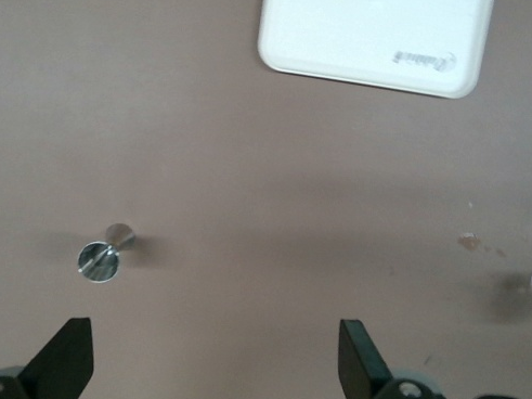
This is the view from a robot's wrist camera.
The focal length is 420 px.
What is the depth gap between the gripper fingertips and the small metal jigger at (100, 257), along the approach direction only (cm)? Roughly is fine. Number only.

32

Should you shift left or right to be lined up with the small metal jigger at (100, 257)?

left

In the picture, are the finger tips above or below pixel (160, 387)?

above

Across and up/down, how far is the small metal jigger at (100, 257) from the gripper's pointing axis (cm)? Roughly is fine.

15 left / 5 down

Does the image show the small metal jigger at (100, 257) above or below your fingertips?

above

